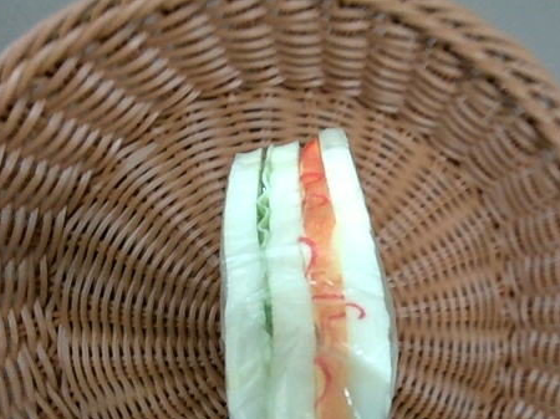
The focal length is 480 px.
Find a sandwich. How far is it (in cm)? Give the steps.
Location: (310, 357)
Edges: (225, 344), (396, 340)
Size in pixels = sqrt((396 - 225)**2 + (344 - 340)**2) = 171 px
Physical size ~ 4.9 cm
Depth = focal length * physical size / size in pixels = 480 * 4.9 / 171 = 13.8 cm
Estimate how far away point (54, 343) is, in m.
0.22
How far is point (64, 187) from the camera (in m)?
0.21
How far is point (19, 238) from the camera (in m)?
0.20
